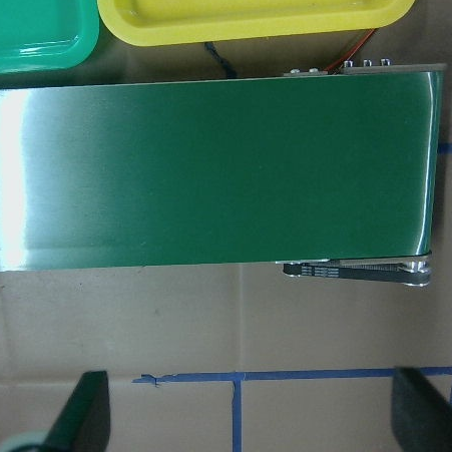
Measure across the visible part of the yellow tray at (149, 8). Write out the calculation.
Physical size: about 25.2 cm
Edges: (99, 8), (408, 8)
Apparent size = 408 - 99 = 309 px
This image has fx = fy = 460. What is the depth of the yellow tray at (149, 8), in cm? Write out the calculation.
Depth = focal length * physical size / apparent size = 460 * 25.2 / 309 = 37.5 cm
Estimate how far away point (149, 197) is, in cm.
37.5
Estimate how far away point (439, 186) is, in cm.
44.7
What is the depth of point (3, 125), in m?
0.361
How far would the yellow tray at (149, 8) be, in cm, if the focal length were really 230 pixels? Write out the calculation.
Depth = focal length * physical size / apparent size = 230 * 25.2 / 309 = 18.8 cm
